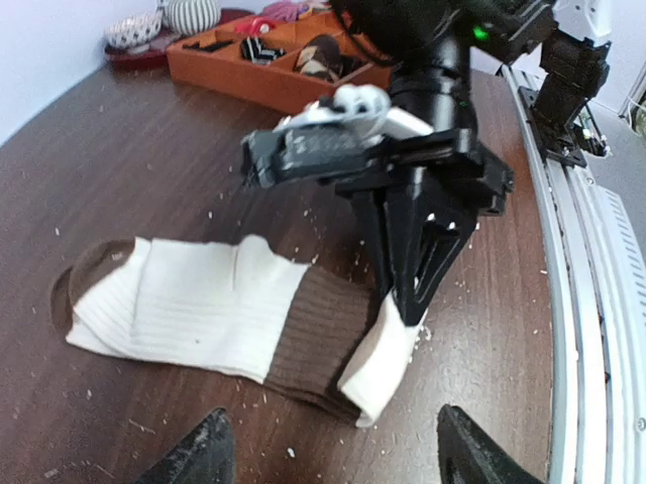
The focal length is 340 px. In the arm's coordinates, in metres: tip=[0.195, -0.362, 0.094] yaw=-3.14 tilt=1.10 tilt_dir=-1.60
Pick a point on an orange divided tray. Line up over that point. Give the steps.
Orange divided tray: at (273, 86)
Going straight down, the gripper lands at: (327, 448)
Gap right in the image ~ -0.065 m
Gap up in the image ~ 0.324 m
Image right, in the arm's axes = (cos(yaw), sin(yaw)) = (cos(-3.14), sin(-3.14)) = (-1.000, -0.002)
Image up, in the arm's axes = (-sin(yaw), cos(yaw)) = (0.002, -1.000)
Move = gap right * image right + gap up * image up = -0.065 * (-1.000, -0.002) + 0.324 * (0.002, -1.000) = (0.066, -0.324) m
Goal = tip + move = (0.195, -0.362) + (0.066, -0.324) = (0.261, -0.686) m
Length of the move = sqrt(0.066**2 + (-0.324)**2) = 0.331 m
Already lined up (within 0.02 m)? 0.331 >= 0.02, so no
